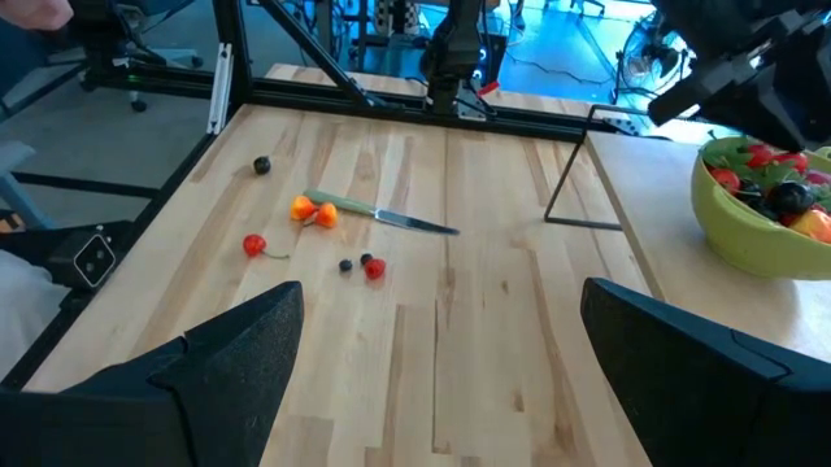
### To reach the bowl near (769, 251), which is stationary, would the red berry near (377, 265) move closer to the camera or farther from the camera?
closer

### Should the gripper translate right or left in the image frame to decrease separation from the bowl near (769, 251)?
right

### in this photo, which way does the red berry near (377, 265) have to slide to end up at the bowl near (769, 251): right or left?
right

